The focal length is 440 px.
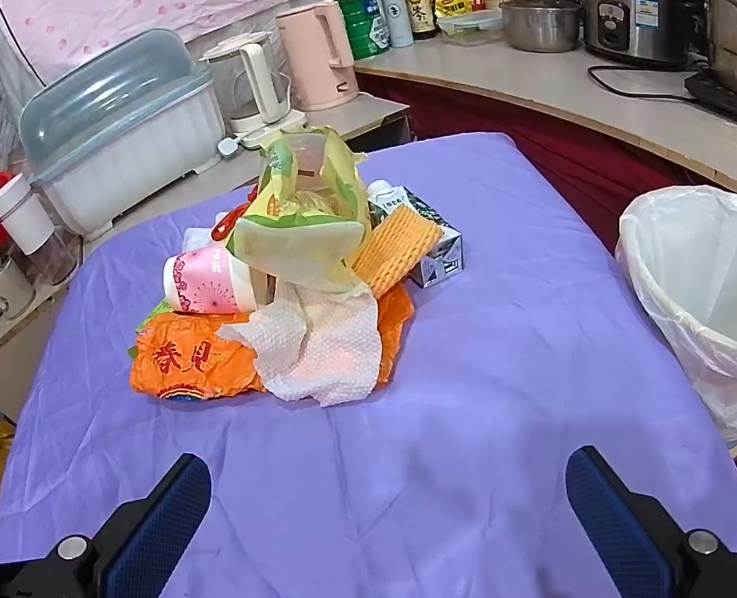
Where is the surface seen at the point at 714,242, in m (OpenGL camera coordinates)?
(0.414, 0.076, -0.399)

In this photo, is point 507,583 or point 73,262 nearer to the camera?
point 507,583

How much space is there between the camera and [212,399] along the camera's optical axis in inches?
13.39

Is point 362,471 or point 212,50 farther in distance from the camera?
point 212,50

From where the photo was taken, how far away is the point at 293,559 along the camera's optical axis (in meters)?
0.242

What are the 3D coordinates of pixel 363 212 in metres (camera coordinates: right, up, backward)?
(-0.004, 0.064, -0.317)

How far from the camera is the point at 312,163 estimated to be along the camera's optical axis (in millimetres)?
339

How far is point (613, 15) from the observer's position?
0.609 meters

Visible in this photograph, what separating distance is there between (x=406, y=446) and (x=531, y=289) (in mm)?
183

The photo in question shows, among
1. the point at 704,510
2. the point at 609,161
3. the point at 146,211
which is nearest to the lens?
the point at 704,510

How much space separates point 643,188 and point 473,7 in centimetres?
81.6

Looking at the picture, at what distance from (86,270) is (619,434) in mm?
703

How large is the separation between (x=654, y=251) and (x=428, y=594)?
436mm

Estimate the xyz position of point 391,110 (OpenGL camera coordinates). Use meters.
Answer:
(0.044, 0.380, -0.819)

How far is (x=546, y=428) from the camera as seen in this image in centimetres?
27.4

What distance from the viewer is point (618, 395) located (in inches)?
10.94

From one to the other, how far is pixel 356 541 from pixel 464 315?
0.203m

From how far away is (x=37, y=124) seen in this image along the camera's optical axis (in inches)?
23.17

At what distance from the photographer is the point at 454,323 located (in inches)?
14.15

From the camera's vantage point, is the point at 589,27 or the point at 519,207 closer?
the point at 519,207

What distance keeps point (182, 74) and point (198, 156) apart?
17.1cm

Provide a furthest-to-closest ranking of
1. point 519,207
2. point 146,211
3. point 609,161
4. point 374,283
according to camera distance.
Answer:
point 146,211
point 609,161
point 519,207
point 374,283

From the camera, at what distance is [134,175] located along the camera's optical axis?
70.5cm
